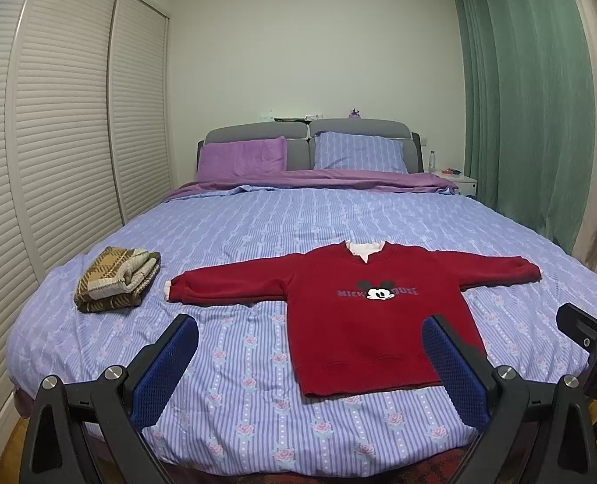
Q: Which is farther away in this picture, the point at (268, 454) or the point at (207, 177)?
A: That would be the point at (207, 177).
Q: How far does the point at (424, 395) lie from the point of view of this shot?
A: 31.7 cm from the camera.
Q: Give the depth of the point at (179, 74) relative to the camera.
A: Roughly 207.3 cm from the viewpoint.
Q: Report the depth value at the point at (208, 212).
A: Approximately 108.4 cm.
